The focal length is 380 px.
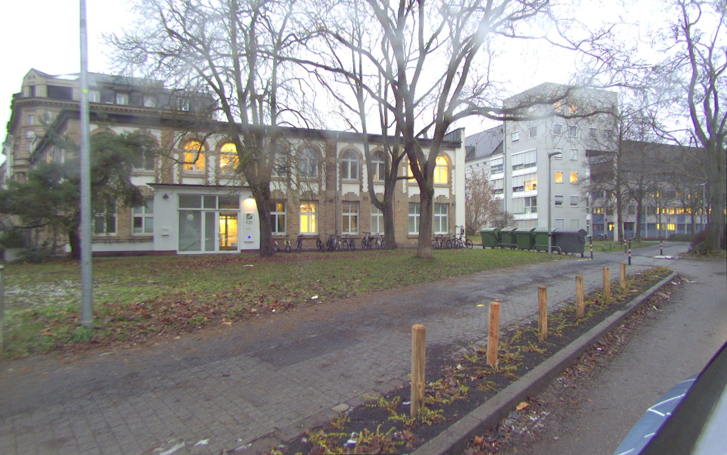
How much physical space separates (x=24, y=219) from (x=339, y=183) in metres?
16.2

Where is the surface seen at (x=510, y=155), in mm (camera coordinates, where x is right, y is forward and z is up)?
(22383, 55189, 9531)

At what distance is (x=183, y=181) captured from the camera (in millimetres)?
22710

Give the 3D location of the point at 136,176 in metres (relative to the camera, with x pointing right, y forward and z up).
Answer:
(-12.96, 21.92, 2.62)

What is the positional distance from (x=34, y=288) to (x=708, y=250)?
2612 centimetres

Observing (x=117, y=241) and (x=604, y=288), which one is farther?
(x=117, y=241)

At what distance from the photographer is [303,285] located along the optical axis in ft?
27.3

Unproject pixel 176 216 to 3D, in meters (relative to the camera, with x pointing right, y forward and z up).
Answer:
(-10.01, 20.68, 0.34)

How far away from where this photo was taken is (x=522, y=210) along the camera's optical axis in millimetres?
53149

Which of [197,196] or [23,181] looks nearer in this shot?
[23,181]

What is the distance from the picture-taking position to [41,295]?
757cm

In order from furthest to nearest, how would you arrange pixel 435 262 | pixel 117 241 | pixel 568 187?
pixel 568 187 > pixel 117 241 > pixel 435 262

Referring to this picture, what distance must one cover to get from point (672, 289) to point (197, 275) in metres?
12.1

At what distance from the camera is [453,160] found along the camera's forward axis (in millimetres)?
28211

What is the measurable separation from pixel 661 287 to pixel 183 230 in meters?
22.4

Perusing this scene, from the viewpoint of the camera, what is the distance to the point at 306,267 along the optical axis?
1190cm

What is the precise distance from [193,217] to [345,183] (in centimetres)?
987

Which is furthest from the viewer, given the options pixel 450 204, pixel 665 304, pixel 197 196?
pixel 450 204

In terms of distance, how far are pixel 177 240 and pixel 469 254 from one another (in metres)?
16.7

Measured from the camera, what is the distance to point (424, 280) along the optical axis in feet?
31.0

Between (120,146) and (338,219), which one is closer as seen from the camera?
(120,146)

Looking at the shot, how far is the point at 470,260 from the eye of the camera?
14.7 metres

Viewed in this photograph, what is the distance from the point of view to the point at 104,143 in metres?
15.5
